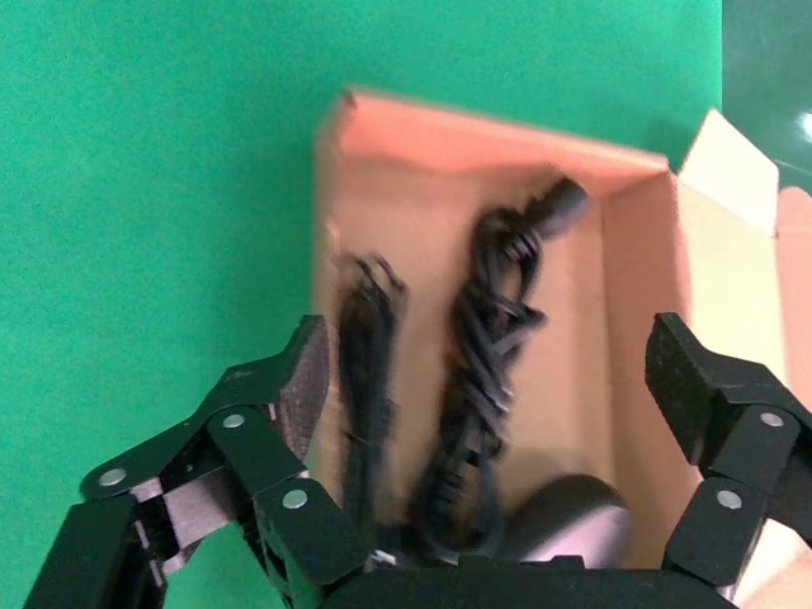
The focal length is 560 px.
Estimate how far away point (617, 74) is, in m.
0.355
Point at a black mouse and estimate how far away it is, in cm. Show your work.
Position in the image: (567, 520)
Edges: (510, 514), (629, 525)
Size in pixels = √((629 − 510)² + (525 − 514)²) = 120 px
True size ≈ 6.3 cm
Distance from the camera = focal length × true size ÷ size in pixels = 560 × 6.3 ÷ 120 = 29.4 cm
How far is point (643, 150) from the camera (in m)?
0.357
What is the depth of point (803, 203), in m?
0.426
